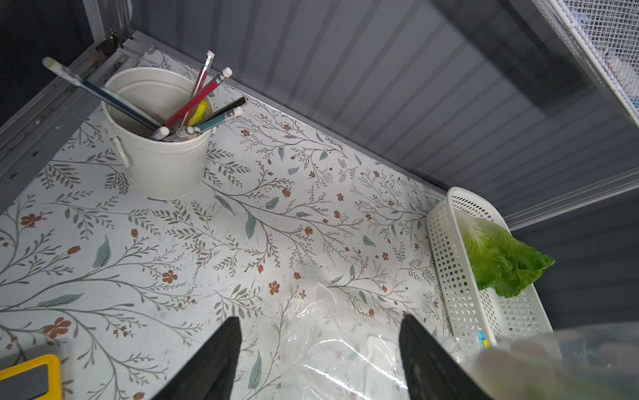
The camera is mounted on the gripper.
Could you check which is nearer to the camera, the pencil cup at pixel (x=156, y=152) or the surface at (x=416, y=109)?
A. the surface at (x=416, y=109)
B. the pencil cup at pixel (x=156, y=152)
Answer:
B. the pencil cup at pixel (x=156, y=152)
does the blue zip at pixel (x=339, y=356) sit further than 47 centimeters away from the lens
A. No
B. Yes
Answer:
A. No
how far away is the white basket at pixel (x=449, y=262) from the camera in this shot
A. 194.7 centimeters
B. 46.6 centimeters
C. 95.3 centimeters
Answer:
B. 46.6 centimeters
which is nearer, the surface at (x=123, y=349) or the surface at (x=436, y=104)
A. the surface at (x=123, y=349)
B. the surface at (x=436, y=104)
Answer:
A. the surface at (x=123, y=349)
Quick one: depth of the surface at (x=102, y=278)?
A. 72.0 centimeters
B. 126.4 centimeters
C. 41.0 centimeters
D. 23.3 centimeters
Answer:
D. 23.3 centimeters
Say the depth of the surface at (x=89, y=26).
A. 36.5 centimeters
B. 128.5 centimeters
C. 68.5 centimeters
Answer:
A. 36.5 centimeters
